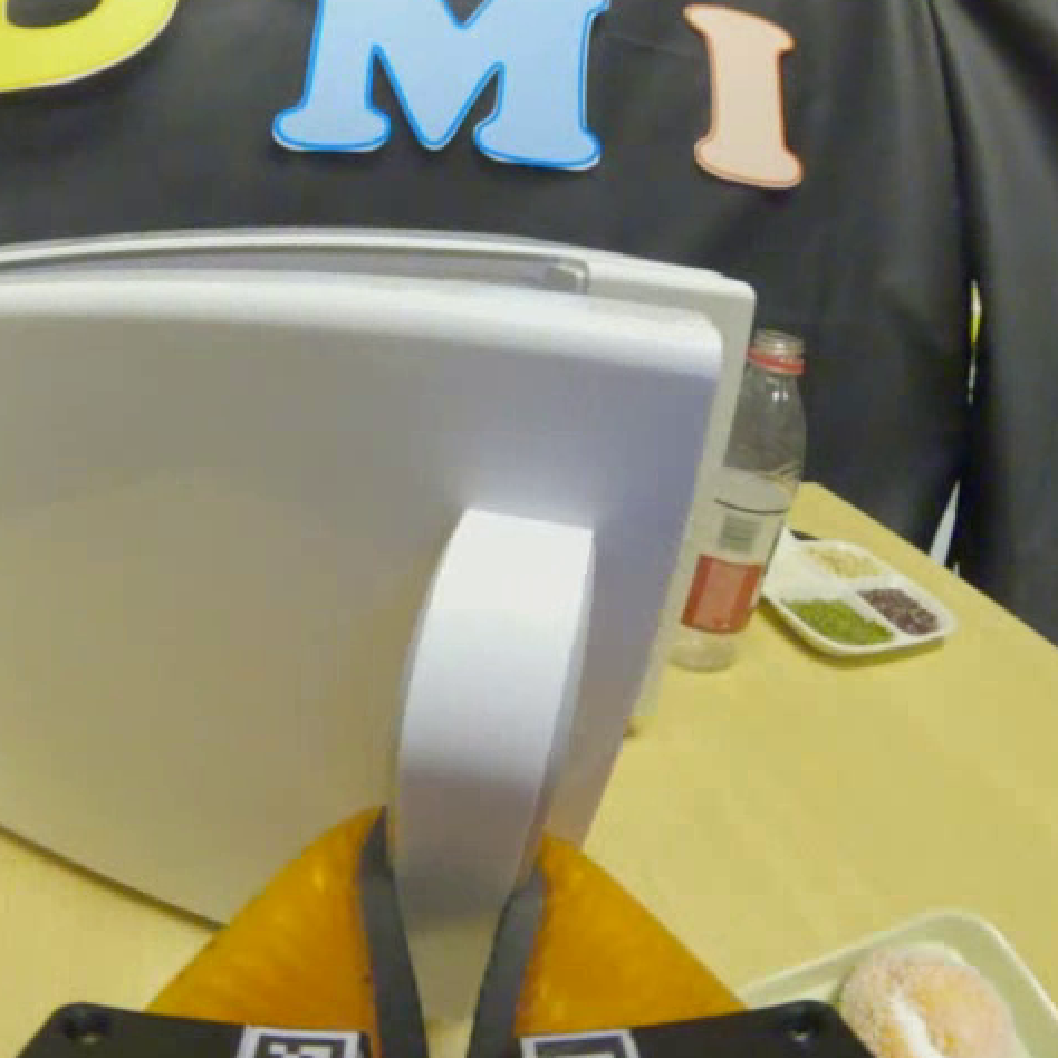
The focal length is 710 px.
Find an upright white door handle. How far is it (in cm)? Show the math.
Pixel: (489, 699)
Edge pixels: (398, 754), (555, 780)
Apparent size = sqrt((555 - 398)**2 + (780 - 754)**2) = 159 px
True size ~ 2.3 cm
Depth = focal length * true size / apparent size = 710 * 2.3 / 159 = 10.3 cm
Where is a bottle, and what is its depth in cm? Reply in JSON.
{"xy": [746, 498], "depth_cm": 37.7}
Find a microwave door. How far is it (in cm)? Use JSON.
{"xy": [177, 543], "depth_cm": 13.1}
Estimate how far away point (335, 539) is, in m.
0.12
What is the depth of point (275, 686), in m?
0.14
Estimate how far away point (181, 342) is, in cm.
11.3
